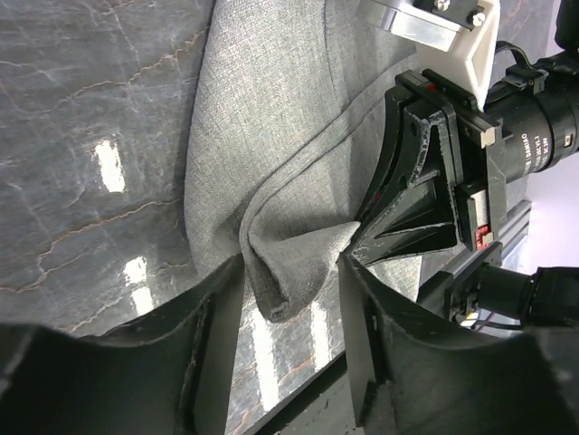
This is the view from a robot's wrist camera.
> Camera-wise, pixel [21, 177] or pixel [227, 27], which is closer? Tell me briefly.
Pixel [21, 177] is closer.
> Estimate the camera's range to pixel [479, 72]. Tell me briefly.
16.6cm, roughly.
> What distance separates pixel [432, 386] from the camera? Tell me briefly.
It's about 5.3cm away.
> How far is pixel [276, 281] from where the picture was taken? Tell me briefly.
Estimated at 16.4cm.
> How far are pixel [21, 177] and pixel [276, 281] from each other? Tell me briefly.
They're about 10.6cm apart.
> Taking depth into account, what's the distance between pixel [227, 27] and pixel [541, 28]? Tell me briefly.
They're about 59.2cm apart.
> Distance of pixel [541, 28] from the lens? Tell me briefly.
53.8cm or so.
> Where along the depth axis is pixel [253, 59], counting from the camera? Tell me briefly.
Maybe 17.4cm.
